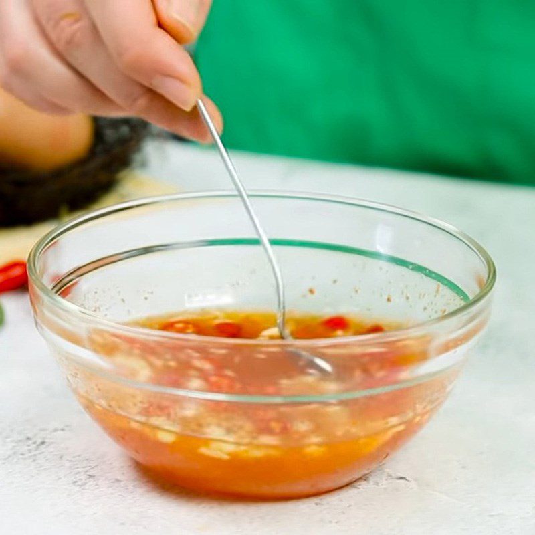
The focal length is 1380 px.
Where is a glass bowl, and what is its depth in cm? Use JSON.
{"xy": [259, 380], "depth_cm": 43.1}
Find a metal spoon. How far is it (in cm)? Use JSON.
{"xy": [263, 241], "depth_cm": 51.9}
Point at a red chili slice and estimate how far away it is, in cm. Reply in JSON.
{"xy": [179, 327], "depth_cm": 53.5}
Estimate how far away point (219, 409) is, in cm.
44.1
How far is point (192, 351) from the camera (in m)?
0.43
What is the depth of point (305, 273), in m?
0.58
